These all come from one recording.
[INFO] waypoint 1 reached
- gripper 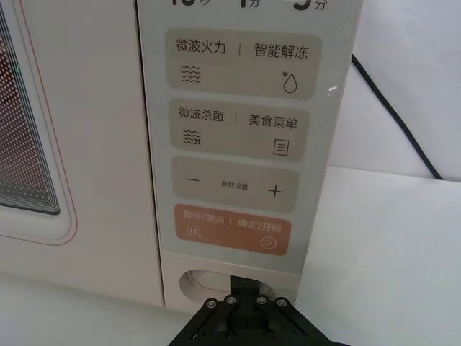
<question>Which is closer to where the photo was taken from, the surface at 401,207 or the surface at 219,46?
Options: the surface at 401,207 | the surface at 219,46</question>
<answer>the surface at 219,46</answer>
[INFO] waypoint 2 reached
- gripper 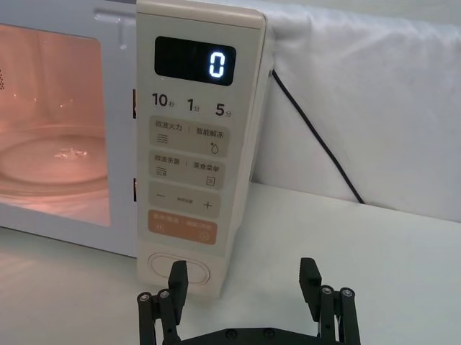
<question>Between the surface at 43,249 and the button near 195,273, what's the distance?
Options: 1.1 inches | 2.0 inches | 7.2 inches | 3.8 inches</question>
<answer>7.2 inches</answer>
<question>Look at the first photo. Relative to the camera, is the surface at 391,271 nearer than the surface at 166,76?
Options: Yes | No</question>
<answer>No</answer>
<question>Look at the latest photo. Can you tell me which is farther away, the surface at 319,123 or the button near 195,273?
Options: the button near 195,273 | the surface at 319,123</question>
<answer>the surface at 319,123</answer>
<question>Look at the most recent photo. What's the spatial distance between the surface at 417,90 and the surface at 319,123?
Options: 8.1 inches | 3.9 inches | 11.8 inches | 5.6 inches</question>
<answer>5.6 inches</answer>
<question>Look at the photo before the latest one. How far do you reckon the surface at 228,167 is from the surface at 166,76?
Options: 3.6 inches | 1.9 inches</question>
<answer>1.9 inches</answer>
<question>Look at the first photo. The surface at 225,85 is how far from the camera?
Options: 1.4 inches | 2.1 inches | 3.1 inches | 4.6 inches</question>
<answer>4.6 inches</answer>
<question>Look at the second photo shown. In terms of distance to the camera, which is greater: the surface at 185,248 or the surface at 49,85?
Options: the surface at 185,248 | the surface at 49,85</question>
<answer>the surface at 49,85</answer>
